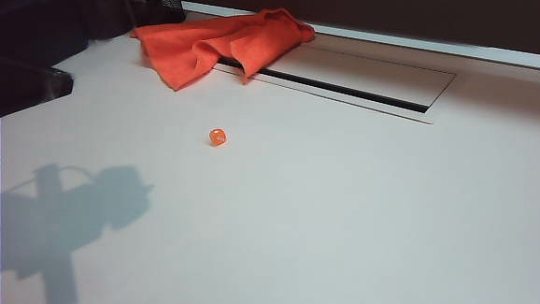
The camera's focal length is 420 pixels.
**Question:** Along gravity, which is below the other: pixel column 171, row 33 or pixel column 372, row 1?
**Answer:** pixel column 171, row 33

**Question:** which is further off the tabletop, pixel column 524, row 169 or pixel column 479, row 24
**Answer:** pixel column 479, row 24

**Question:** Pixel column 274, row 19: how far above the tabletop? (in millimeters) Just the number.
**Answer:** 28

